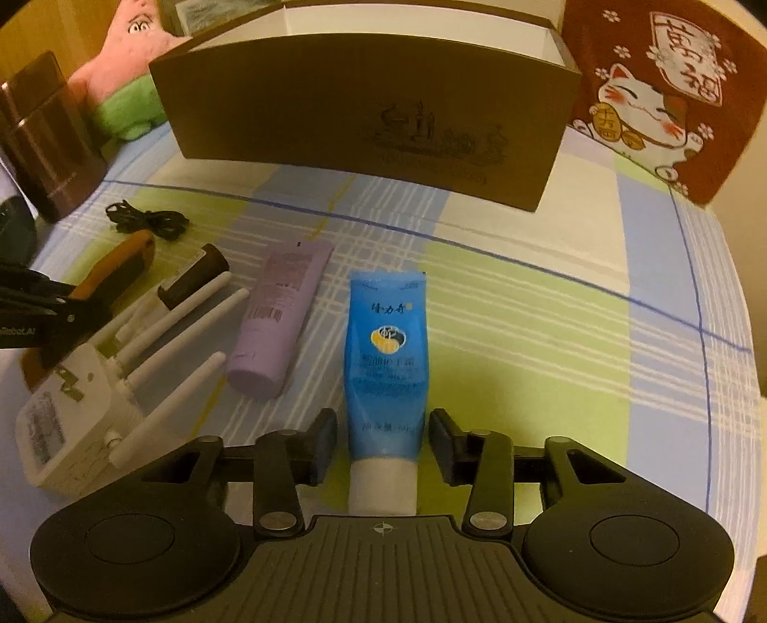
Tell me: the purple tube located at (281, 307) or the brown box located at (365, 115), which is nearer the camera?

the purple tube

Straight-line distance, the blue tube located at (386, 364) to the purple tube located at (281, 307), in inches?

2.9 in

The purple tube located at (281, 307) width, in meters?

0.033 m

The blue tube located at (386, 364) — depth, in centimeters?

13.5 cm

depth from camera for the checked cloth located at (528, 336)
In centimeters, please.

19.4 cm

